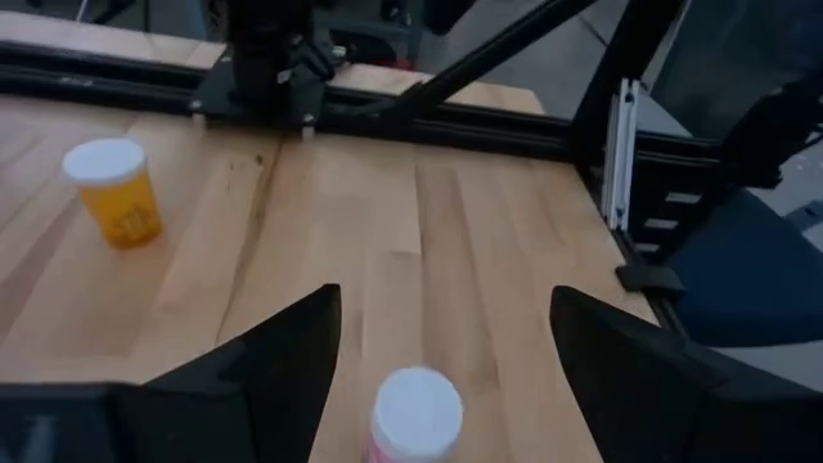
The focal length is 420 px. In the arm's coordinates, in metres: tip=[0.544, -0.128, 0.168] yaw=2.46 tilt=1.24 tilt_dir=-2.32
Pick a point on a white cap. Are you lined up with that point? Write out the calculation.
White cap: at (104, 162)
Where the gripper would land, going straight down: (400, 450)
Offset right in the image ≈ -0.197 m
Offset up in the image ≈ 0.159 m
Image right, in the arm's axes = (cos(yaw), sin(yaw)) = (cos(2.46), sin(2.46)) = (-0.777, 0.630)
Image up, in the arm's axes = (-sin(yaw), cos(yaw)) = (-0.630, -0.777)
Move = offset right · image right + offset up · image up = -0.197 · (-0.777, 0.630) + 0.159 · (-0.630, -0.777) = (0.053, -0.248) m
New position = tip + move = (0.544, -0.128) + (0.053, -0.248) = (0.597, -0.376) m
Length of the move = √(0.053² + (-0.248)²) = 0.254 m
Lined up (within 0.02 m)? 0.254 ≥ 0.02, so no
